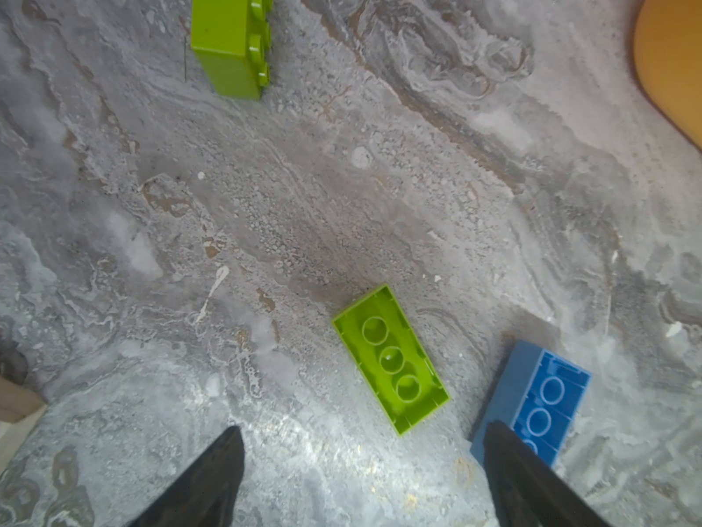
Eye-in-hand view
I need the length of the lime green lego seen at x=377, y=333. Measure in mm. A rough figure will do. approximately 63 mm
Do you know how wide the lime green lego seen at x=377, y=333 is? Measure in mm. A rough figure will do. approximately 31 mm
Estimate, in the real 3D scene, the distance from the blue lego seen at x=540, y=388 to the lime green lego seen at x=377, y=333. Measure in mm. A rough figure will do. approximately 84 mm
